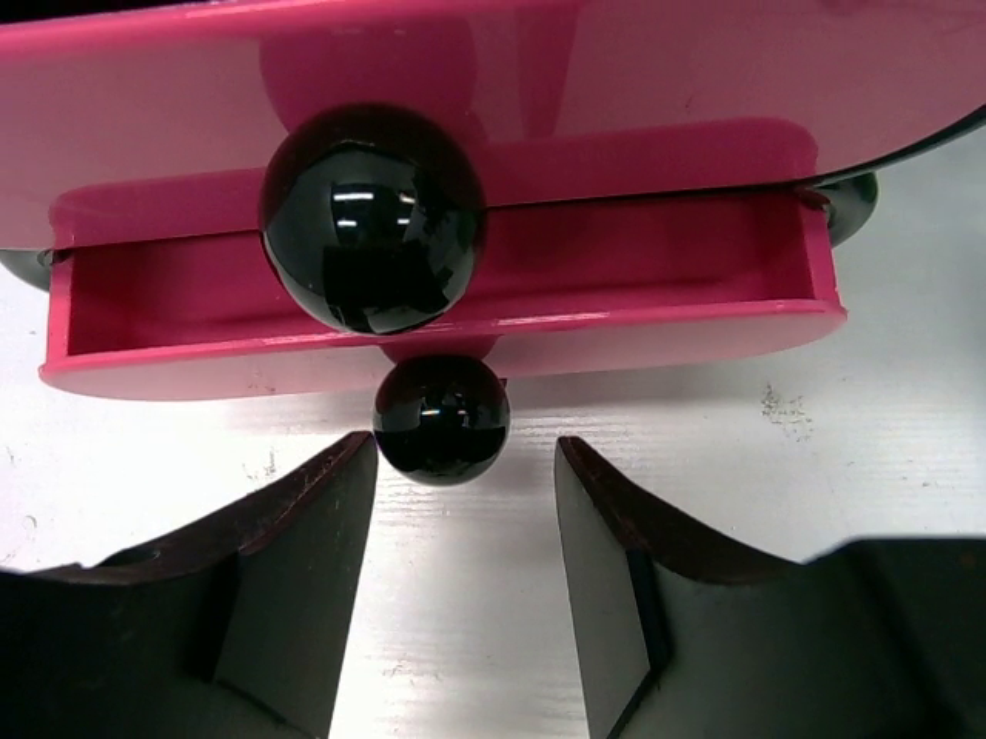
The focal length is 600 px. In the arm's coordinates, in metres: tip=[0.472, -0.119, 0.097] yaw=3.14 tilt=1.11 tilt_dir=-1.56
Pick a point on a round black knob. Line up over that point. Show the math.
Round black knob: at (442, 408)
Where the gripper would land: (464, 447)
Offset right in the image ≈ -0.003 m
Offset up in the image ≈ 0.004 m
Image right, in the arm's axes = (cos(yaw), sin(yaw)) = (cos(3.14), sin(3.14)) = (-1.000, 0.002)
Image up, in the arm's axes = (-sin(yaw), cos(yaw)) = (-0.002, -1.000)
Move = offset right × image right + offset up × image up = -0.003 × (-1.000, 0.002) + 0.004 × (-0.002, -1.000) = (0.003, -0.004) m
Target = tip + move = (0.472, -0.119) + (0.003, -0.004) = (0.475, -0.123) m
Length of the move = √(0.003² + (-0.004)²) = 0.005 m
Lined up already (within 0.02 m)? 0.005 < 0.02, so yes
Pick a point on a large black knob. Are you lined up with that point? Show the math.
Large black knob: at (372, 208)
Where the gripper would land: (464, 447)
Offset right in the image ≈ -0.006 m
Offset up in the image ≈ 0.018 m
Image right, in the arm's axes = (cos(yaw), sin(yaw)) = (cos(3.14), sin(3.14)) = (-1.000, 0.002)
Image up, in the arm's axes = (-sin(yaw), cos(yaw)) = (-0.002, -1.000)
Move = offset right × image right + offset up × image up = -0.006 × (-1.000, 0.002) + 0.018 × (-0.002, -1.000) = (0.006, -0.018) m
Target = tip + move = (0.472, -0.119) + (0.006, -0.018) = (0.478, -0.137) m
Length of the move = √(0.006² + (-0.018)²) = 0.019 m
Lined up (within 0.02 m)? 0.019 < 0.02, so yes
